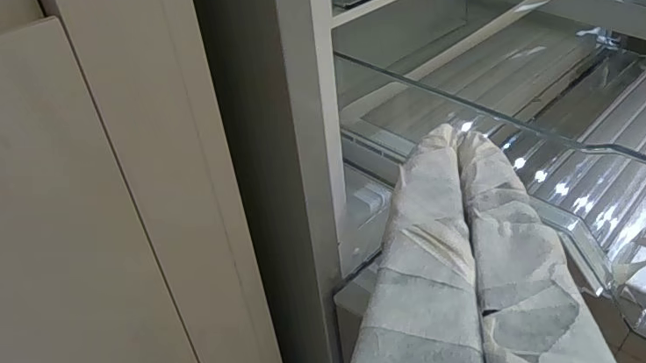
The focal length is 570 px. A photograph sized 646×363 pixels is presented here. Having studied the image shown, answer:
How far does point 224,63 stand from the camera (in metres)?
0.405

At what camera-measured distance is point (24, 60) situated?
0.264m

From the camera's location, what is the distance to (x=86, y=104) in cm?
29.0

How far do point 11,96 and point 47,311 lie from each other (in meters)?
0.129

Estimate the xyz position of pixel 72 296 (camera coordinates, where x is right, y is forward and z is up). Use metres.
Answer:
(-0.137, 0.339, -0.064)

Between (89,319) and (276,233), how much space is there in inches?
6.45

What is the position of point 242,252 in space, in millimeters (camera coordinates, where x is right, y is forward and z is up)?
(-58, 436, -52)

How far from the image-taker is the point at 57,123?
11.19 inches

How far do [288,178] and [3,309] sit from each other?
0.617ft

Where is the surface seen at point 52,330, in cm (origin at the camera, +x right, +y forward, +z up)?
(-15.0, 34.5, -8.4)

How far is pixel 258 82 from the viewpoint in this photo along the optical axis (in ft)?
1.280

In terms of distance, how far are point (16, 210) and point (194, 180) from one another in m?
0.101

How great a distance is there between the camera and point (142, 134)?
0.327 meters

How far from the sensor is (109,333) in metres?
0.367

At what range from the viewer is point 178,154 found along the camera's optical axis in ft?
1.155

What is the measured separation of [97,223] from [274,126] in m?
0.132

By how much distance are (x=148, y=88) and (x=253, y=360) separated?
0.272 meters

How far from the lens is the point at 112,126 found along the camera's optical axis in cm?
30.9
